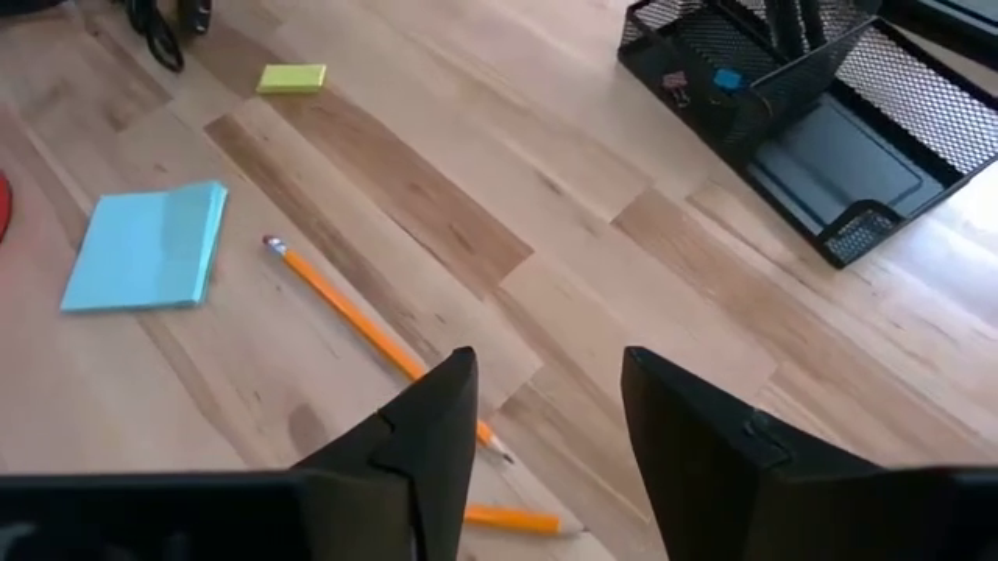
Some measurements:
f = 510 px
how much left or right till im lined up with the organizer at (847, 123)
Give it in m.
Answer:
Estimate: 0.203 m right.
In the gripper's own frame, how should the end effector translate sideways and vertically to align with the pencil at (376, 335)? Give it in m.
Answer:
The gripper should go 0.081 m left and 0.066 m down.
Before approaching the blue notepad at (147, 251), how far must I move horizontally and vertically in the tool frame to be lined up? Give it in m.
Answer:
It's 0.223 m left and 0.032 m down.
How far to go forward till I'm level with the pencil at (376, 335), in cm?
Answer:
Around 14.6 cm to go.
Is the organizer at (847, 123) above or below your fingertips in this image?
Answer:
In the image, the organizer at (847, 123) is above the fingertips.
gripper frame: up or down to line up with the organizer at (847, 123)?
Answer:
The gripper should go up.
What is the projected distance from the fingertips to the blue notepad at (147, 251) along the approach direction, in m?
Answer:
About 0.184 m, forward only.
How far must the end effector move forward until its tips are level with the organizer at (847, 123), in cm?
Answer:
23.7 cm in the pointing direction.
